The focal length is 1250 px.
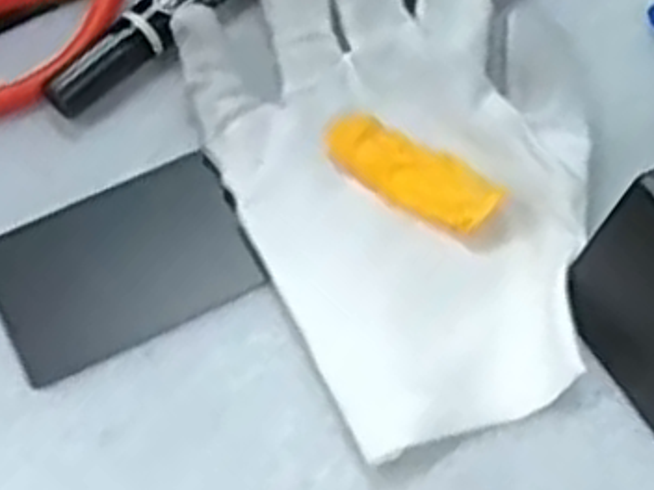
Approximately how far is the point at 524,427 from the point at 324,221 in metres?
0.084

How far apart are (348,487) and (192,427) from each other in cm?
4.8

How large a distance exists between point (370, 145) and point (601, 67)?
0.086 m

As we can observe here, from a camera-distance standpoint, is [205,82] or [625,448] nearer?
[625,448]

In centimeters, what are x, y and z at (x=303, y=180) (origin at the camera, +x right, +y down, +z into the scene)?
(-0.7, -1.9, 37.8)

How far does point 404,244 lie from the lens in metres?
0.365

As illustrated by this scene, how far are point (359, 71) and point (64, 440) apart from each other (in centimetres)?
14.4

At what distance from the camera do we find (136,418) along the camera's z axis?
35.3cm

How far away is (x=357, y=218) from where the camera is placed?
1.212 feet

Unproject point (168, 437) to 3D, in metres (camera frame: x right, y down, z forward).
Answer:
(-0.044, 0.053, 0.349)

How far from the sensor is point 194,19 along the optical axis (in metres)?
0.399

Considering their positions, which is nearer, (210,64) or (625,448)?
(625,448)

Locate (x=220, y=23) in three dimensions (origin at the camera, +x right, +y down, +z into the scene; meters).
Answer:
(-0.034, -0.072, 0.407)

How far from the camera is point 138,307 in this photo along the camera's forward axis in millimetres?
366

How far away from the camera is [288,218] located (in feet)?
1.222

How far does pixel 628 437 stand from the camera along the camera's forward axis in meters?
0.342

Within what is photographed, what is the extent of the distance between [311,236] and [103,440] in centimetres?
8.3

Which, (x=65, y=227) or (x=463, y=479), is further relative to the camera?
(x=65, y=227)

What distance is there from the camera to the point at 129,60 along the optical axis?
0.404m

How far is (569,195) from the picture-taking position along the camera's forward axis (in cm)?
37.3

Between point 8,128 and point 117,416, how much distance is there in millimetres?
104
